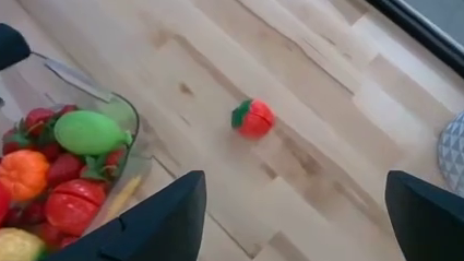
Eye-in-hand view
left or right to line up w/ the red fruit seen at (67, 166)?
left

What's the range from the camera to the red fruit seen at (67, 166)? In centimeters, please. Number only.
36.5

